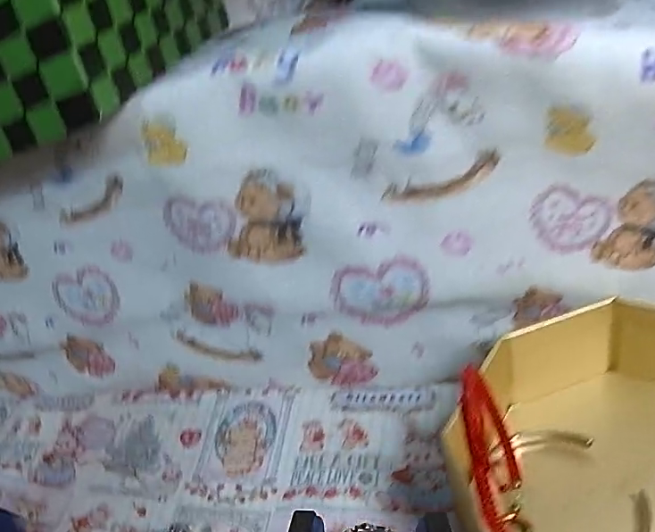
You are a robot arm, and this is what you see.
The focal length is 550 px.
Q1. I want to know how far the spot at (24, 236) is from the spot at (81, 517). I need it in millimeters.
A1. 125mm.

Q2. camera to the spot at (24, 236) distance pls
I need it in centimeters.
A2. 21.7cm.

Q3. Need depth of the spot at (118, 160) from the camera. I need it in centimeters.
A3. 18.9cm.

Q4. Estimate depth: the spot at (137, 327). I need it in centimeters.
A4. 24.0cm.

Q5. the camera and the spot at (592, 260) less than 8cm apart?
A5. No.

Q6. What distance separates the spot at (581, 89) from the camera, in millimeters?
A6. 146mm.

